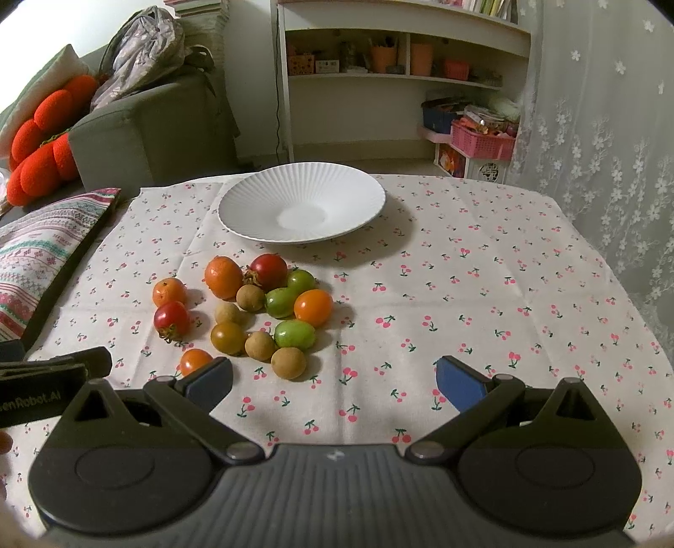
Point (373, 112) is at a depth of 1.280 metres.
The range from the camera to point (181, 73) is 0.634 metres.
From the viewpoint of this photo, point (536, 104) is 0.785 metres away.
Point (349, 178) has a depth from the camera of 0.424 metres.
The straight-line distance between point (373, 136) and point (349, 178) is 1.109 metres.
